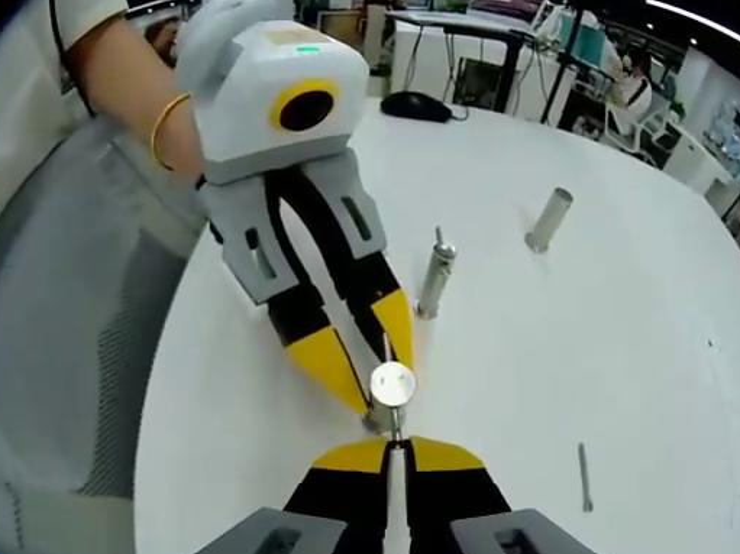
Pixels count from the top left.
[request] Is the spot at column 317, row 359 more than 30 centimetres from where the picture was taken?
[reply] no
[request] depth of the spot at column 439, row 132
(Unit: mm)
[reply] 402 millimetres
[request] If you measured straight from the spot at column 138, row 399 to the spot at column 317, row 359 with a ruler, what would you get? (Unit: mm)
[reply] 211 millimetres
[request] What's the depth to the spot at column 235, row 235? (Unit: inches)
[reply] 4.9 inches
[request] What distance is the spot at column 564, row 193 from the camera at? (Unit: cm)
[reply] 21.6 centimetres
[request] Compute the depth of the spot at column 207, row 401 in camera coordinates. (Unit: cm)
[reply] 16.9 centimetres
